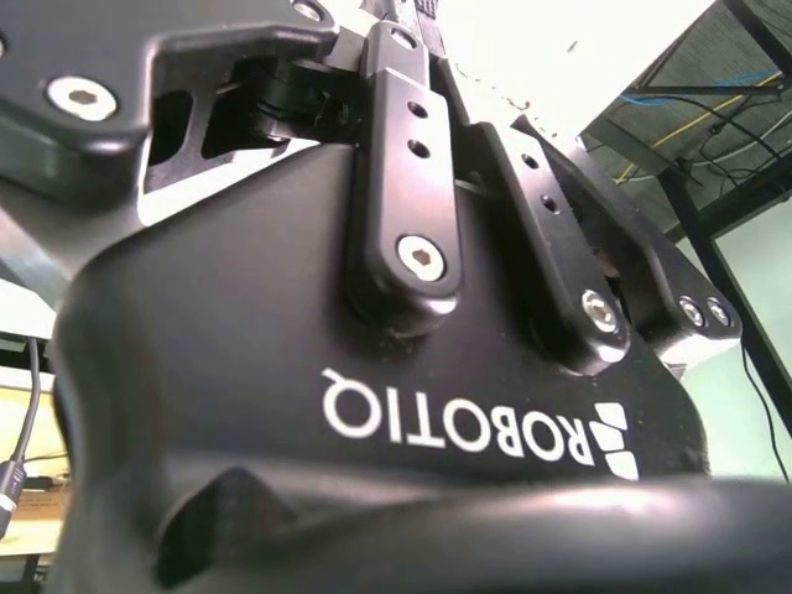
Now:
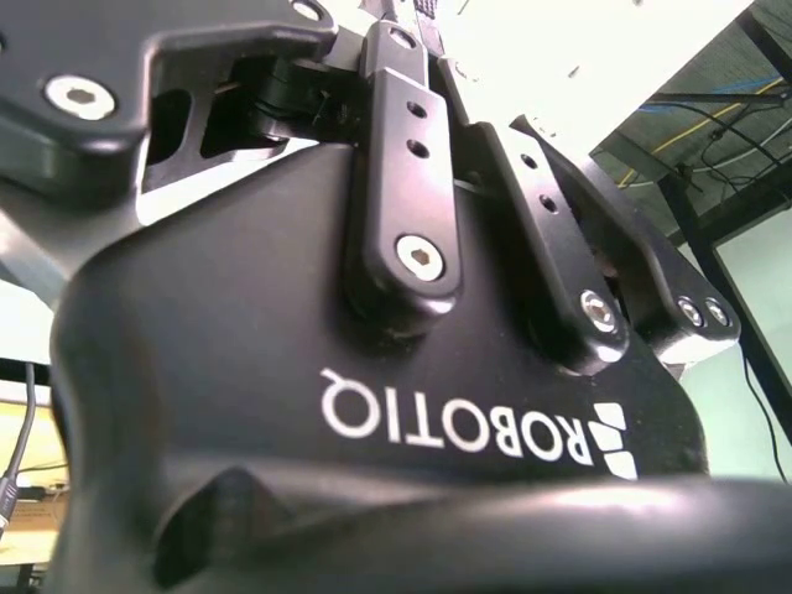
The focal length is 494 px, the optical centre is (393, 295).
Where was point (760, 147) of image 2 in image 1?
[760, 141]
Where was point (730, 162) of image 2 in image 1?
[730, 156]
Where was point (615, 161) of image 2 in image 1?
[615, 155]
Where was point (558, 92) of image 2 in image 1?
[553, 65]
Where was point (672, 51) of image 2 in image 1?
[659, 24]
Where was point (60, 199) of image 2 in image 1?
on the gripper
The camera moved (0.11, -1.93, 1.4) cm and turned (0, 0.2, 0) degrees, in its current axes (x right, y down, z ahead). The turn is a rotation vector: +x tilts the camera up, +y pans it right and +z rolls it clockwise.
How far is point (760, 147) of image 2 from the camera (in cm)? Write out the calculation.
Same point in image 1: (760, 141)
Lens distortion: small
Without the rotation = (760, 141) rotated by (0, -0.2, 0) degrees = (757, 141)
Shift in y = 141 - 147 = -6 px, too small to triangulate
Depth: about 124.0 cm
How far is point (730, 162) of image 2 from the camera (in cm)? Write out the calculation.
Same point in image 1: (730, 156)
Lens distortion: small
Without the rotation = (730, 156) rotated by (0, -0.2, 0) degrees = (727, 156)
Shift in y = 156 - 162 = -6 px, too small to triangulate
Depth: about 130.6 cm
